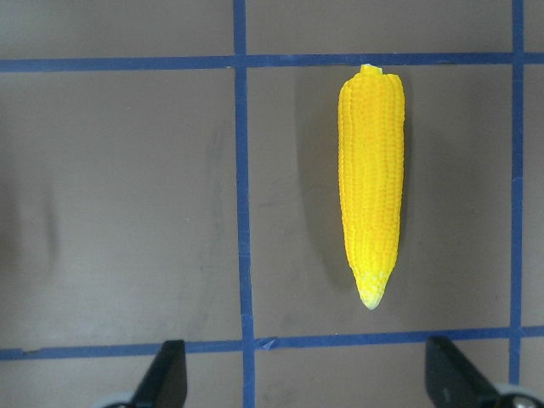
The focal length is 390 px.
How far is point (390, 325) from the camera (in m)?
0.341
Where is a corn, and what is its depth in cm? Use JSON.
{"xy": [371, 101], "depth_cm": 28.7}
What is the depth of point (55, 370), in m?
0.330
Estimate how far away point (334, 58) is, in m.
0.324
